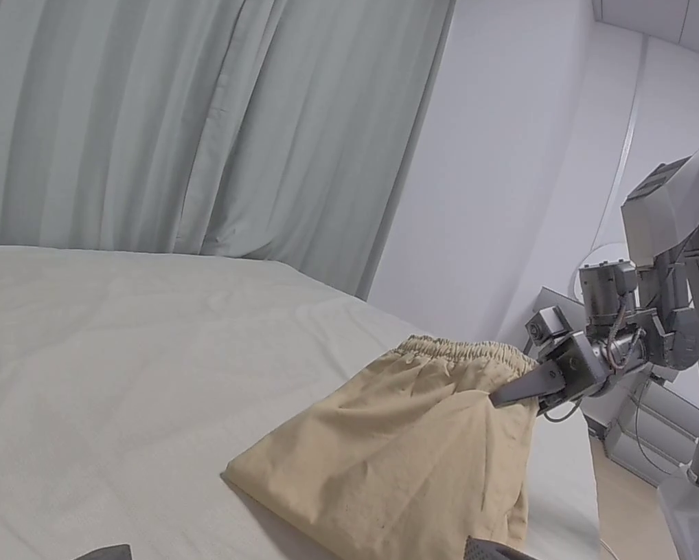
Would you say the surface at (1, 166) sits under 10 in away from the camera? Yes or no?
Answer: No
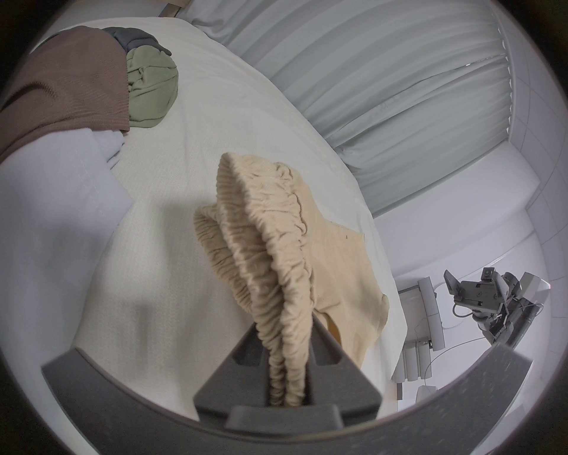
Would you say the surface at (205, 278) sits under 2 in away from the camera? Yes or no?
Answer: No
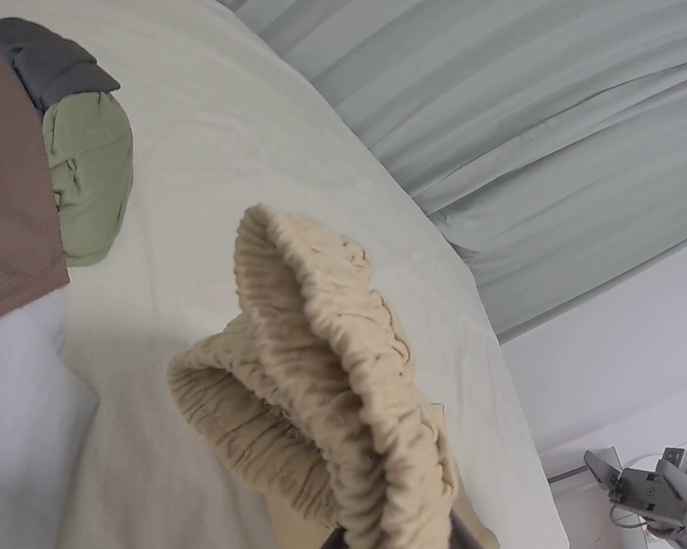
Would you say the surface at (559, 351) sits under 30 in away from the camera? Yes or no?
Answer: No
